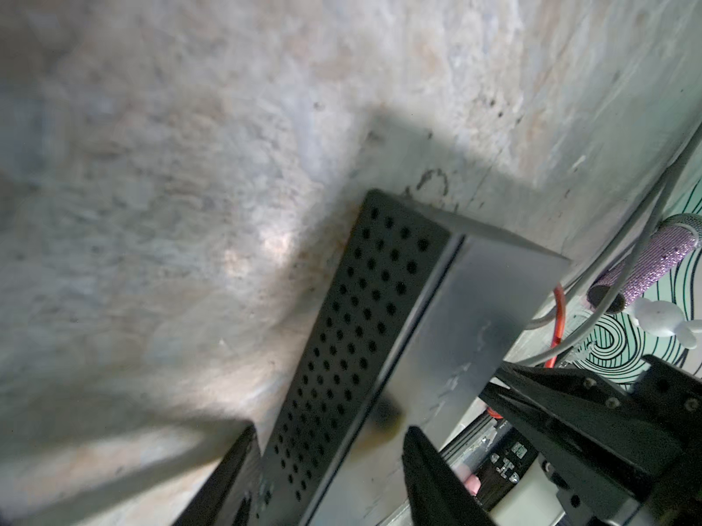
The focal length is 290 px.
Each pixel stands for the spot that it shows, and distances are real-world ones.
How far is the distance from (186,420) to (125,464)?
0.051 ft

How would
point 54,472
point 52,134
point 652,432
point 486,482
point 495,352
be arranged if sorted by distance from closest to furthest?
1. point 52,134
2. point 54,472
3. point 495,352
4. point 652,432
5. point 486,482

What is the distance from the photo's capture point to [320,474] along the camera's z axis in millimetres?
82

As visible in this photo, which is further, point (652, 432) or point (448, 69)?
point (652, 432)

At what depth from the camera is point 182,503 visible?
8.8 cm

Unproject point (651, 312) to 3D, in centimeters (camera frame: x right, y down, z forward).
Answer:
(37.9, 5.9, 40.2)

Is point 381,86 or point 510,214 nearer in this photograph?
point 381,86

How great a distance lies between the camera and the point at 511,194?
0.401ft

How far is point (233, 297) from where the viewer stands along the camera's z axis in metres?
0.063

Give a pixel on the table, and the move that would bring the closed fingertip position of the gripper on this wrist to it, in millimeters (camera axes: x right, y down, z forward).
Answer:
[417,150], offset (24, -80, -15)

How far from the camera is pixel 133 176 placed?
42 millimetres

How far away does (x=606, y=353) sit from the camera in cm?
68.2

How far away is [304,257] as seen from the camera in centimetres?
7.1

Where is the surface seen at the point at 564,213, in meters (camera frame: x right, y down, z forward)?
(0.118, -0.026, 0.175)

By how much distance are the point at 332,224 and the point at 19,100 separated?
0.053 meters

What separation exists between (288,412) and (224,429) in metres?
0.019

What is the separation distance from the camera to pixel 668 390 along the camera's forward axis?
16.6 cm

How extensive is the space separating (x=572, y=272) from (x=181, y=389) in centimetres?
30.4
